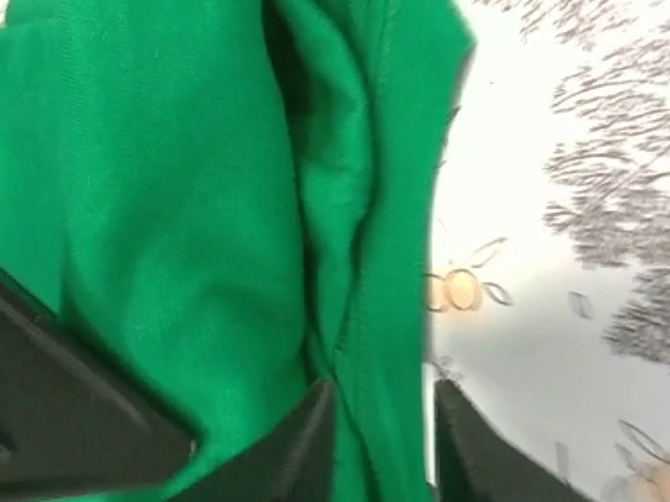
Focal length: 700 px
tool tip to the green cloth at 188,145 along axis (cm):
3
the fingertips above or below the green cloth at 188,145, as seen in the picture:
below
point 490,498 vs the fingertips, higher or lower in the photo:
lower
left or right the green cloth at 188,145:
left
